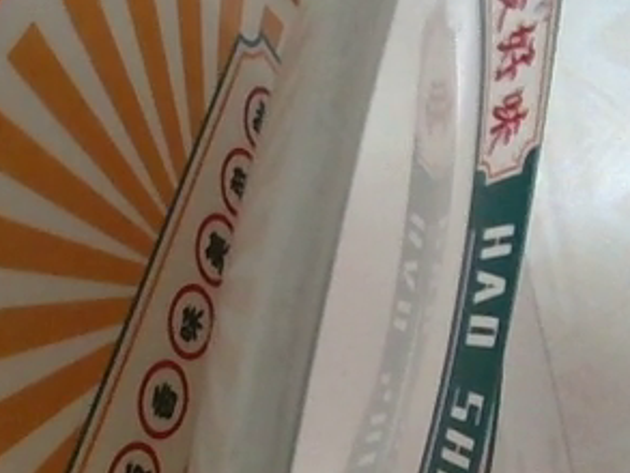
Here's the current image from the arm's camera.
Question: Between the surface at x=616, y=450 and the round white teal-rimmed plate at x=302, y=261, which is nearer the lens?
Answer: round white teal-rimmed plate at x=302, y=261

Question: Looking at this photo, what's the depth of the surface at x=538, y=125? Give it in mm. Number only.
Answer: 186

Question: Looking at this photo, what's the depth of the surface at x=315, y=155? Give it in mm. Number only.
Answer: 64

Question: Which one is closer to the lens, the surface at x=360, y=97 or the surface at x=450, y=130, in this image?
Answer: surface at x=360, y=97

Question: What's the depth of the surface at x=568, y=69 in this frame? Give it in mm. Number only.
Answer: 298

